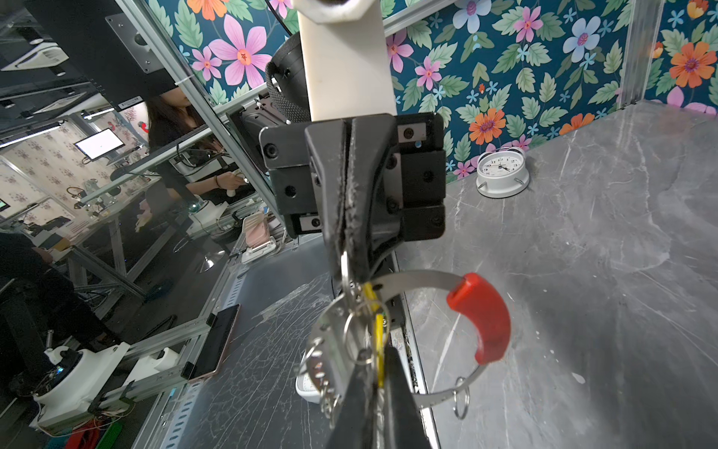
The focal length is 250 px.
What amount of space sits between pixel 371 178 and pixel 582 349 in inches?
15.87

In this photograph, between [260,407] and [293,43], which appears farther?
[260,407]

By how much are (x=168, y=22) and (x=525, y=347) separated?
33.66 inches

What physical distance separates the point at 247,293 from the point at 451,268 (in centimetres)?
55.0

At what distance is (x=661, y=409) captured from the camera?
268mm

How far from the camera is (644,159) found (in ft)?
1.67

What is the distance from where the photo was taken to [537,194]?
553mm

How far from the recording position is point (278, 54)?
0.20 meters

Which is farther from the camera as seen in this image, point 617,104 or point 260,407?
point 617,104

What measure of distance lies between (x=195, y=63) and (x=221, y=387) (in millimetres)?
648

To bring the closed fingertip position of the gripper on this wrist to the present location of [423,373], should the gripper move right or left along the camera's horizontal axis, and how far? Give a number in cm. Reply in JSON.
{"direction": "right", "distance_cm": 7.3}

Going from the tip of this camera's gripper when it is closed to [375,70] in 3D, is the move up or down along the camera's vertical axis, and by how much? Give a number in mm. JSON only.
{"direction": "up", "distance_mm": 124}

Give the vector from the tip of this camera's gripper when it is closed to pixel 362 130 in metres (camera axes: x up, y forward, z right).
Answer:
(0.088, 0.024, -0.005)

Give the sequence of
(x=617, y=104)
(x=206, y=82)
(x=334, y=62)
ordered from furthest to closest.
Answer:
(x=617, y=104), (x=206, y=82), (x=334, y=62)

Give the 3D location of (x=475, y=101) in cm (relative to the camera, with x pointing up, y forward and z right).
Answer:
(28.8, 67.8, 26.4)

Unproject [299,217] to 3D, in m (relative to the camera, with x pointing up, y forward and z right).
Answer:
(-0.001, 0.160, -0.049)

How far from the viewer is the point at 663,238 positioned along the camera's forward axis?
0.39m

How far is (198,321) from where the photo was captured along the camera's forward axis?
661mm

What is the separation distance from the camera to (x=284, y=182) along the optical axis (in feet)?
0.48

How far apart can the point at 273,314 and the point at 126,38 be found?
0.69 metres

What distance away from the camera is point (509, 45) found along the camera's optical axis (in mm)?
614

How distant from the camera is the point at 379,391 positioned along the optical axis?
0.233 feet

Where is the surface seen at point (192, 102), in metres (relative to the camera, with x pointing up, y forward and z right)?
(0.242, 0.569, -0.417)

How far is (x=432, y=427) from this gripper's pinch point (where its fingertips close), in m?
0.33

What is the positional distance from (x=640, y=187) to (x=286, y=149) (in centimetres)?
63.5

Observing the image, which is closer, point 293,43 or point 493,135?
point 293,43

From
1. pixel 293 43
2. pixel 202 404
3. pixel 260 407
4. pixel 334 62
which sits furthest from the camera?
pixel 202 404
